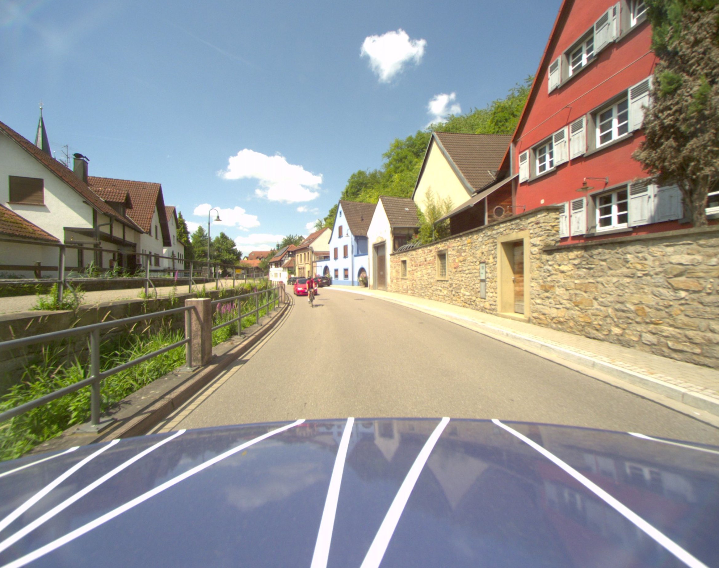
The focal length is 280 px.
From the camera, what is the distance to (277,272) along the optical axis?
237 feet

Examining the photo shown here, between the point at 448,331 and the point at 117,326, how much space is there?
7647mm

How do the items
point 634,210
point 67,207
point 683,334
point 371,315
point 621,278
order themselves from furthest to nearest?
1. point 67,207
2. point 371,315
3. point 634,210
4. point 621,278
5. point 683,334

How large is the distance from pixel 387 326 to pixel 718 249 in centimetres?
672

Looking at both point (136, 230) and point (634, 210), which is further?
point (136, 230)

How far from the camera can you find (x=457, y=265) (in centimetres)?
1155

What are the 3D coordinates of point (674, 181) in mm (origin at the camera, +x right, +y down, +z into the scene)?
(4964, -1615, 4560)

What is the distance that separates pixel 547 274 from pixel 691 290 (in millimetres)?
2616

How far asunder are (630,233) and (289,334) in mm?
9493

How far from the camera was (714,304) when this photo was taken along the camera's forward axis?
3.86 metres

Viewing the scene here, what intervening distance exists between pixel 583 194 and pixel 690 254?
476cm

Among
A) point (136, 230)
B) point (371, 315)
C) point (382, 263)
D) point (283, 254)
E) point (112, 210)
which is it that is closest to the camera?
point (371, 315)

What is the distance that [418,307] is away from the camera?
12.7m

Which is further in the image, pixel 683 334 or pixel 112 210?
pixel 112 210

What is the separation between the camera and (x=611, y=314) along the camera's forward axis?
5239 mm

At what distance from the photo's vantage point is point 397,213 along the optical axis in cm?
2280

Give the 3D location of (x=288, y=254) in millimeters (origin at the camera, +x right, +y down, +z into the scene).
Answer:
(-17470, -7312, 67975)

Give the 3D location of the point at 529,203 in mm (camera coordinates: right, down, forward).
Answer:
(6514, -3082, 10960)

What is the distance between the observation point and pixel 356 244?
3473 centimetres

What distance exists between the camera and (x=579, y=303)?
19.1 ft

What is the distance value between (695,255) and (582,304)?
1958mm

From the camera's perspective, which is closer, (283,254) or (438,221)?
(438,221)

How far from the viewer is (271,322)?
32.3 ft
